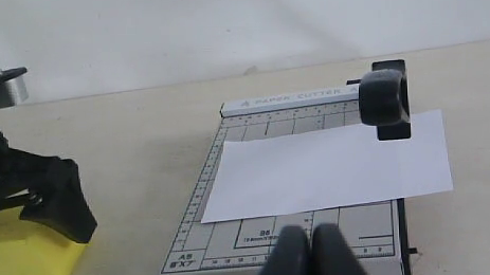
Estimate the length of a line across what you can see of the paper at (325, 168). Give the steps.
True span ~ 20.4 cm
Opposite edges: (214, 185), (445, 150)
Span in pixels = sqrt((445 - 214)**2 + (185 - 150)**2) = 234 px
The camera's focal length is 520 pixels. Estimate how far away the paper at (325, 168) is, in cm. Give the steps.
Depth = focal length * true span / span in pixels = 520 * 20.4 / 234 = 45.3 cm
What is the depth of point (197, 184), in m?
0.473
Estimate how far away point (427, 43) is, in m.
0.663
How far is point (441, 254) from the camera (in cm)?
39.4
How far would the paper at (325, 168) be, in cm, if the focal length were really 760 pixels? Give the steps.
Depth = focal length * true span / span in pixels = 760 * 20.4 / 234 = 66.3 cm
